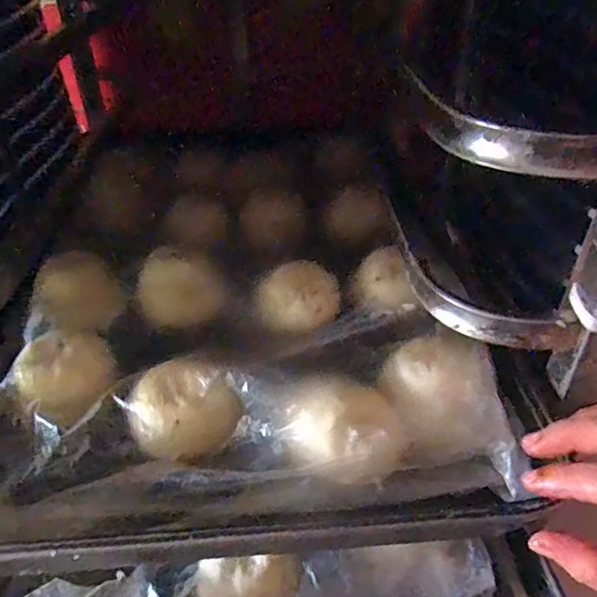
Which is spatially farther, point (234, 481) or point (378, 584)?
point (378, 584)

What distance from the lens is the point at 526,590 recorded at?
0.34 metres

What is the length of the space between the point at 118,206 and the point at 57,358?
0.999 ft

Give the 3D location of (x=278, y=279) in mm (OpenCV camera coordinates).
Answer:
(-16, -15, 423)

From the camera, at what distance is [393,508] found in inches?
11.83

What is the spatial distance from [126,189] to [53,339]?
0.976ft

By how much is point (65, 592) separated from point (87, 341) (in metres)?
0.16

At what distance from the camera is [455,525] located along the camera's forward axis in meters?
0.30

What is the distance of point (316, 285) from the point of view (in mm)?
419

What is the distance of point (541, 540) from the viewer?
10.27 inches

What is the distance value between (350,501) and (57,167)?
0.46 m

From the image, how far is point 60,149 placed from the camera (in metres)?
0.56

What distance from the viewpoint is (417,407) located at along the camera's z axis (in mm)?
314

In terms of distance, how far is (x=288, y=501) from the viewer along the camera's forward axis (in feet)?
0.98

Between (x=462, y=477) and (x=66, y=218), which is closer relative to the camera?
(x=462, y=477)

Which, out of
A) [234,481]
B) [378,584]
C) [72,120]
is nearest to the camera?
[234,481]

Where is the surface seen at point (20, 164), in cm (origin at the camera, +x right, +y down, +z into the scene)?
(-27.7, -13.4, 53.0)

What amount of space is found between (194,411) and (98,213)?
36.4cm

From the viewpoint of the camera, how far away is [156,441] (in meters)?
0.31

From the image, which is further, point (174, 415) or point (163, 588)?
point (163, 588)

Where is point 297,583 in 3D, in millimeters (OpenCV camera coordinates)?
(-1, 178, 333)

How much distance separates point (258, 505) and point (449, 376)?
134 millimetres

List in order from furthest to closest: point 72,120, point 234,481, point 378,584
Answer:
1. point 72,120
2. point 378,584
3. point 234,481
